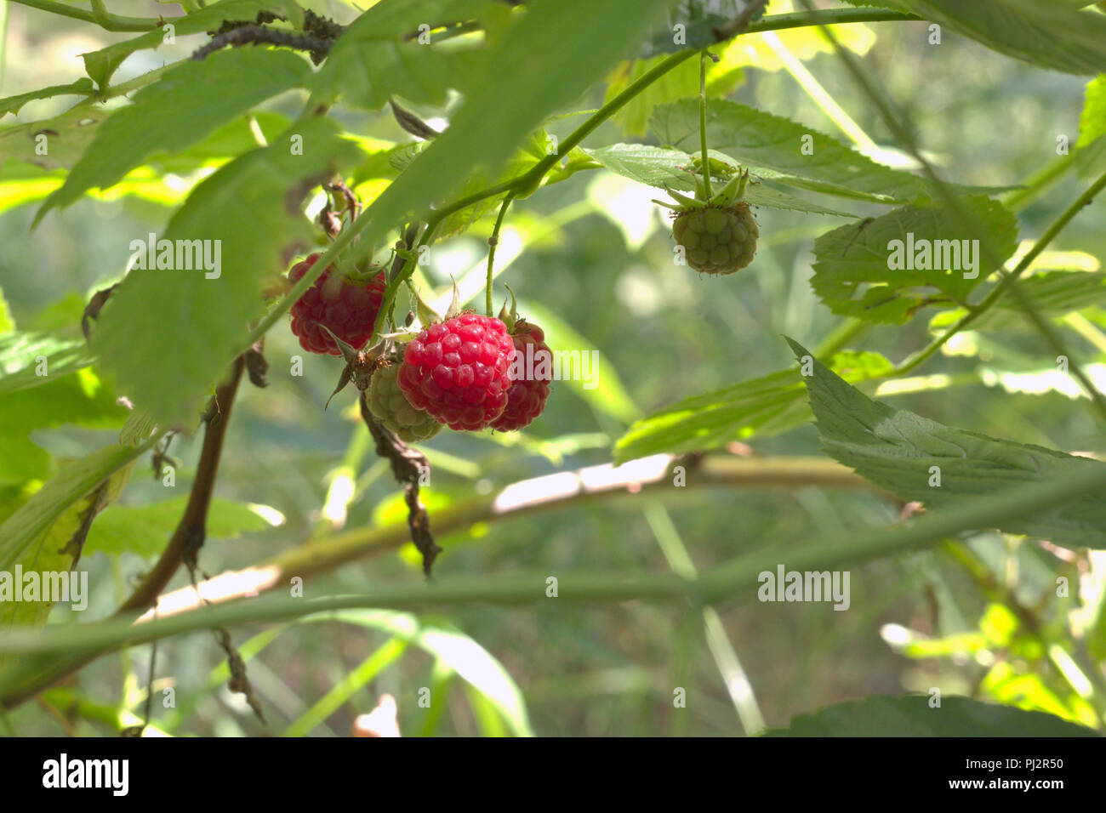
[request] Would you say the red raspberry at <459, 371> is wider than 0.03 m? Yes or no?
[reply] No.
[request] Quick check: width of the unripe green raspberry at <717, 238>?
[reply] 0.012 m.
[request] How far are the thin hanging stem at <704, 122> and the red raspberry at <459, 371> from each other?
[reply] 0.048 m.
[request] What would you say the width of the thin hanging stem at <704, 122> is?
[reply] 0.001 m.
